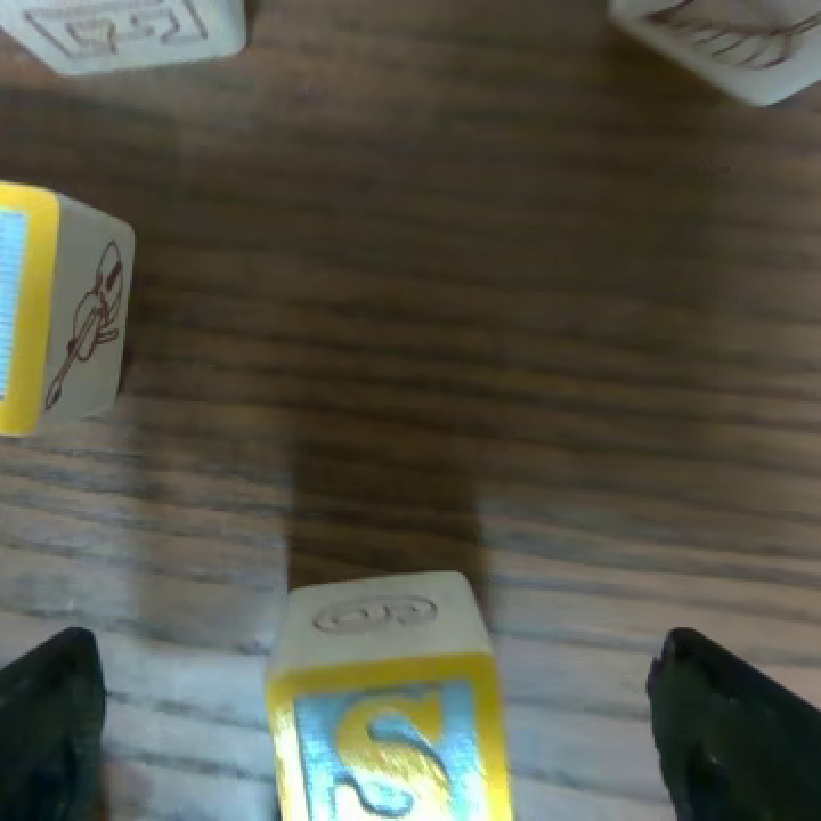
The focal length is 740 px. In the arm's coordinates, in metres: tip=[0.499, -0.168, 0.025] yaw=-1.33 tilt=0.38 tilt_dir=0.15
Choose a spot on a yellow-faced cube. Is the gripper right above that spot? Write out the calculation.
Yellow-faced cube: at (381, 671)
Spot straight below the gripper: (362, 673)
Error right in the picture ≈ 0.002 m
Error up in the picture ≈ 0.001 m
Picture right, in the arm's axes = (cos(yaw), sin(yaw)) = (cos(-1.33), sin(-1.33)) = (0.238, -0.971)
Picture up, in the arm's axes = (-sin(yaw), cos(yaw)) = (0.971, 0.238)
Move = error right × picture right + error up × picture up = 0.002 × (0.238, -0.971) + 0.001 × (0.971, 0.238) = (0.001, -0.002) m
Goal = tip + move = (0.499, -0.168) + (0.001, -0.002) = (0.500, -0.170) m
Length of the move = √(0.001² + (-0.002)²) = 0.002 m
Lined up (within 0.02 m)? 0.002 < 0.02, so yes
